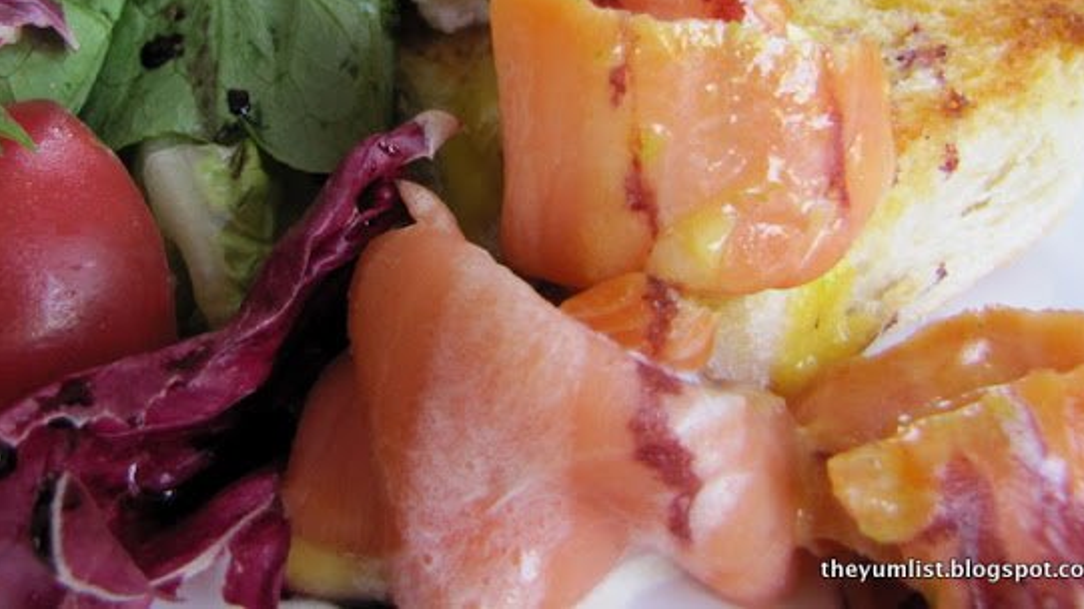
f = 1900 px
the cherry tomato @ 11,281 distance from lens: 20.2 centimeters
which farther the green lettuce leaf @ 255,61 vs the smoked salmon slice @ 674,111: The green lettuce leaf
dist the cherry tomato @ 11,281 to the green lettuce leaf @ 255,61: 4.7 centimeters
